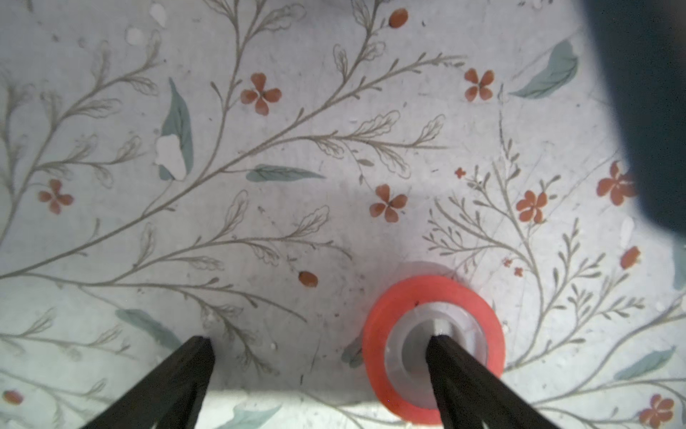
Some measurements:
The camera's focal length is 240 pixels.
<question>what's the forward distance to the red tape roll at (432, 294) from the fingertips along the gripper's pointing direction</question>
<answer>7 millimeters</answer>
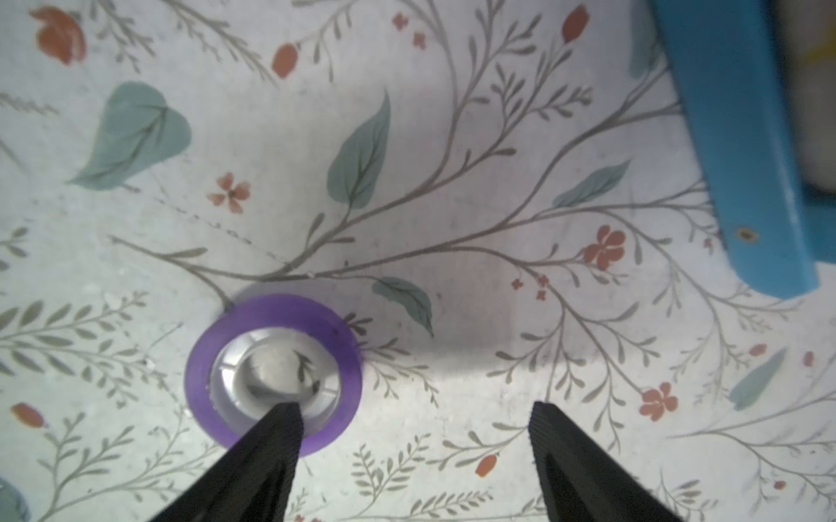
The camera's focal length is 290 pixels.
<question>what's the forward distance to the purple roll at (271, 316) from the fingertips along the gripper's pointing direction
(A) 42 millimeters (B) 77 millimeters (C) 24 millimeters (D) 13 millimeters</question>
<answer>(D)</answer>
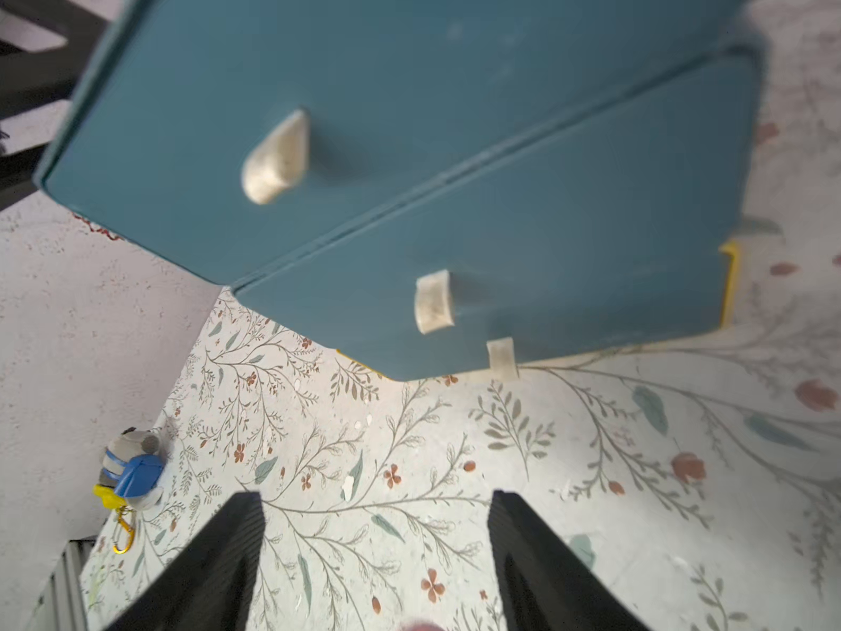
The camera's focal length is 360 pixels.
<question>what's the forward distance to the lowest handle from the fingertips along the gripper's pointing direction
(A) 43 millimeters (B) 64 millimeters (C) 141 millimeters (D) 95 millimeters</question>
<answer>(D)</answer>
